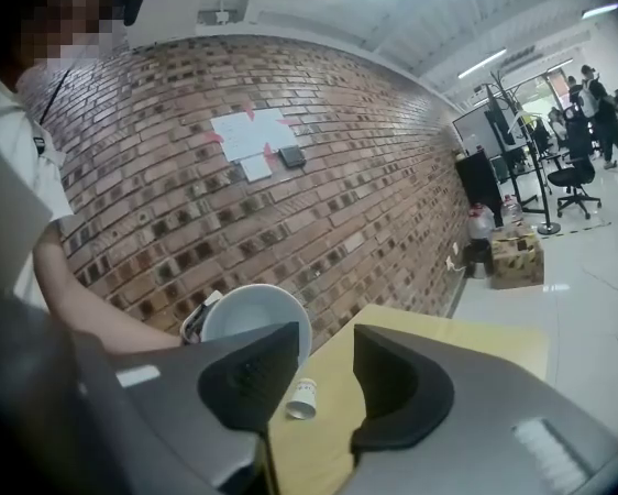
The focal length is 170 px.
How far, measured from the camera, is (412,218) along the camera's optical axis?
0.895 meters

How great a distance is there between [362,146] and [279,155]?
48.5 cm

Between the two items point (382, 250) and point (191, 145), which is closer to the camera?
point (191, 145)

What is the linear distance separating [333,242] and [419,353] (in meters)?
0.595

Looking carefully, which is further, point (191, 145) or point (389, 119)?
point (389, 119)

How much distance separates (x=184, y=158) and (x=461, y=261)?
78.59 inches

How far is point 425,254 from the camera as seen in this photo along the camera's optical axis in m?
0.910

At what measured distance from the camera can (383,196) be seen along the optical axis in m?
0.802

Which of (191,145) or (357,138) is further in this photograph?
(357,138)

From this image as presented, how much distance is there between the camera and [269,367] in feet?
0.256

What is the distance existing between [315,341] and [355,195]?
638 millimetres

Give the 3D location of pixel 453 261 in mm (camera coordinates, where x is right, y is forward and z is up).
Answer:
(1199, 1093, -124)

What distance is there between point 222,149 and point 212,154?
4.1cm

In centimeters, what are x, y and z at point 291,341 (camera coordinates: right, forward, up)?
(-1.2, 10.0, -6.1)

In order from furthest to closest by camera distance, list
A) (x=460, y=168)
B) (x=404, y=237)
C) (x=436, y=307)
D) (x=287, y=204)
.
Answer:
(x=460, y=168), (x=436, y=307), (x=404, y=237), (x=287, y=204)

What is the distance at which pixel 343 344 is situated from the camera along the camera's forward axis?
0.519 metres

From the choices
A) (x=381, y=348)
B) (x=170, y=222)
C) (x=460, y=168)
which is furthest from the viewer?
(x=460, y=168)

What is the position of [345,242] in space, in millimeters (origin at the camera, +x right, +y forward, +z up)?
(151, 671, 20)

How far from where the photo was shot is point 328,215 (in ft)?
2.135

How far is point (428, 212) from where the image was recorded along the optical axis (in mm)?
989

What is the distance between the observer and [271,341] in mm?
85

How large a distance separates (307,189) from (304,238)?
0.630ft

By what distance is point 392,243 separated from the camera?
78.7 centimetres
